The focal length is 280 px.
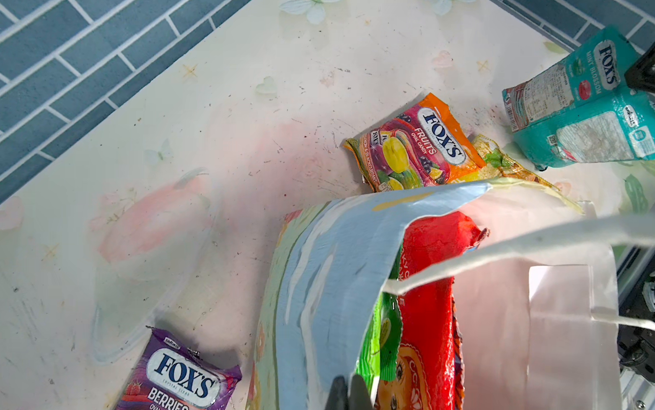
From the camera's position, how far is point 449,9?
1.619ft

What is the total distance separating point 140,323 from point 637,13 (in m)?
0.834

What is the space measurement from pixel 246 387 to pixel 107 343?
192 millimetres

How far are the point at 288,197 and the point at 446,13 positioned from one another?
1.338ft

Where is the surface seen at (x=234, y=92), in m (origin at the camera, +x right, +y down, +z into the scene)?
(-0.148, -0.170, 0.478)

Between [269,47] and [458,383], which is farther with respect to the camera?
[269,47]

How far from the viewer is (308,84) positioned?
471mm

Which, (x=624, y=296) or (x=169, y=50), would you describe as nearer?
(x=624, y=296)

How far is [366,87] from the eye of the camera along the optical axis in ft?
1.509

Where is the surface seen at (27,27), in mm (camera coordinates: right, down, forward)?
(-362, -203, 383)

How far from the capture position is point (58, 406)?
36.3cm

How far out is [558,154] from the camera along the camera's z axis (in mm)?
339

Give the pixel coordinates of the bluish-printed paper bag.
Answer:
(324, 276)

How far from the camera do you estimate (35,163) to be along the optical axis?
0.477m

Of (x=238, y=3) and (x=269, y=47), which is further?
(x=238, y=3)

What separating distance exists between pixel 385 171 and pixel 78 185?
0.455 metres

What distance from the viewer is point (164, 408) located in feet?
1.069

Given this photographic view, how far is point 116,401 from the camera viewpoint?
360 millimetres
